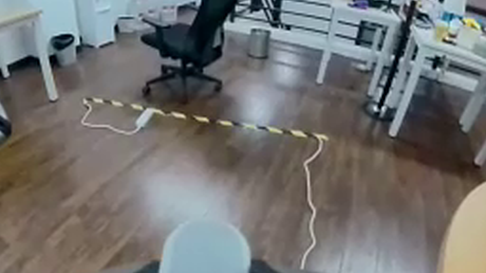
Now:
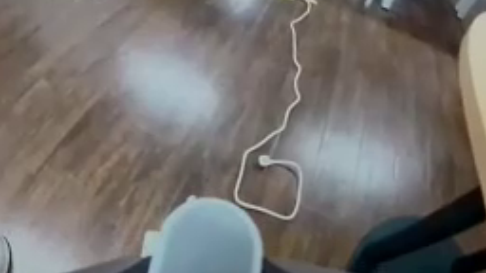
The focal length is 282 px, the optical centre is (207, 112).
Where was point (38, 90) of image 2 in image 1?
[71, 225]
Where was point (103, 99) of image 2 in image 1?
[133, 241]
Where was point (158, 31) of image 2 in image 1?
[184, 172]
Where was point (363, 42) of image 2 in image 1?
[373, 176]
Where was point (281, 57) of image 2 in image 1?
[297, 200]
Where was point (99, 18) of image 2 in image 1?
[129, 156]
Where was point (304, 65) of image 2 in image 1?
[319, 206]
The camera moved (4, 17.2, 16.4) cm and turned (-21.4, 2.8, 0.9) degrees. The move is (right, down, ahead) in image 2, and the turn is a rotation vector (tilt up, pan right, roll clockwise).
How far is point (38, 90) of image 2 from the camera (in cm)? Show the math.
In image 1: (71, 225)
Lens distortion: too large to triangulate
Depth by eye ≈ 114.8 cm
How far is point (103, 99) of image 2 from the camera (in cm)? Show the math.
In image 1: (133, 241)
Lens distortion: too large to triangulate
Depth by eye ≈ 114.0 cm
